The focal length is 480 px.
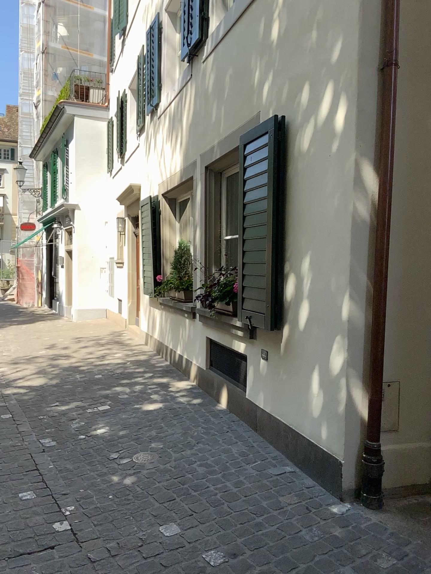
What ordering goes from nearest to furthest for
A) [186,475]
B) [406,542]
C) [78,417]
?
[406,542] → [186,475] → [78,417]

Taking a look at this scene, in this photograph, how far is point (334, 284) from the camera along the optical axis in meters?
2.89

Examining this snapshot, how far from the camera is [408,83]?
2732mm

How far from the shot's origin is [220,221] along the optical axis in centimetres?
480

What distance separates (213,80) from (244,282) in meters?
2.30

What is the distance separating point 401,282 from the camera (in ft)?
9.23

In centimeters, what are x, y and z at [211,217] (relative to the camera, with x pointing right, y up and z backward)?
(-6, 70, -498)

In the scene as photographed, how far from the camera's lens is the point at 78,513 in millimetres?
2727

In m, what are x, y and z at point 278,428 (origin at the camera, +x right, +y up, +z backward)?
(0.45, -1.04, -3.48)

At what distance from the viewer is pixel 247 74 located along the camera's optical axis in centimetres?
405

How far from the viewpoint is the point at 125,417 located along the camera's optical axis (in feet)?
14.1

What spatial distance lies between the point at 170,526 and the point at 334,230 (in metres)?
1.90

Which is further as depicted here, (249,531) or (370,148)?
(370,148)

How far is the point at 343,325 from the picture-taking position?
2.82m

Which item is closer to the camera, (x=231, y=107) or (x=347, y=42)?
(x=347, y=42)

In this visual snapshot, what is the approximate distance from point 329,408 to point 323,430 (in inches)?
6.2

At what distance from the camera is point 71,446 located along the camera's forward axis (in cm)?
369

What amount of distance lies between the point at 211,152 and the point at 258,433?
274cm

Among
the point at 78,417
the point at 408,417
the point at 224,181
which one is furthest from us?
the point at 224,181

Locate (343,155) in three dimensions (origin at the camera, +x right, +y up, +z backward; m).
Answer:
(0.74, 0.76, -2.78)

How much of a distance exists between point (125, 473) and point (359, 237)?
2.14 metres

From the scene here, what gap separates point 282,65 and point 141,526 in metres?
3.13

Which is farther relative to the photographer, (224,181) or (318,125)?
(224,181)
